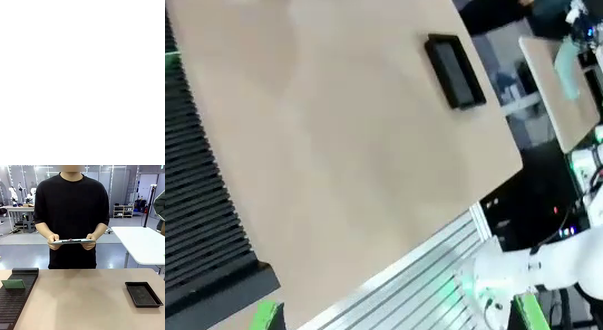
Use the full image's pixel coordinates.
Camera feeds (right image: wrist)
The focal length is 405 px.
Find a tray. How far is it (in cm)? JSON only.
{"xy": [455, 70], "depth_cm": 92.9}
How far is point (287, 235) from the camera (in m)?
0.505
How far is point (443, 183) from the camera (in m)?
0.788
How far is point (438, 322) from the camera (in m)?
0.898
